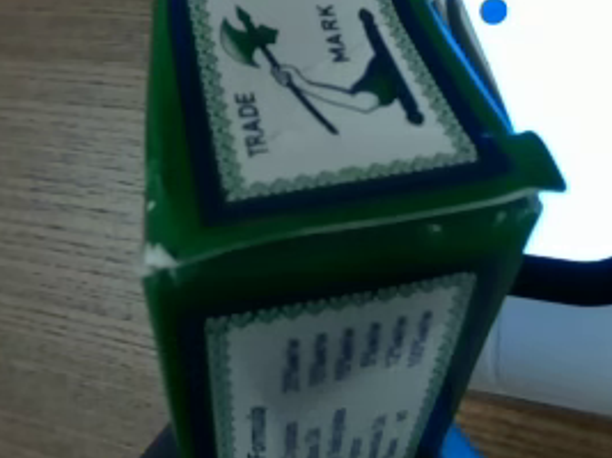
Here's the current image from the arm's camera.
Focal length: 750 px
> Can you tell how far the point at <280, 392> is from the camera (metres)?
around 0.056 m
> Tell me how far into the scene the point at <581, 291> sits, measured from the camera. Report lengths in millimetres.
around 109 mm
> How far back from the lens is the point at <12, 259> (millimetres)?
around 224 mm
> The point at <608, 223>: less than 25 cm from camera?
yes
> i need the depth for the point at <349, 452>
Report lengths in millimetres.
around 65 mm
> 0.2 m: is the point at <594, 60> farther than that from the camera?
no
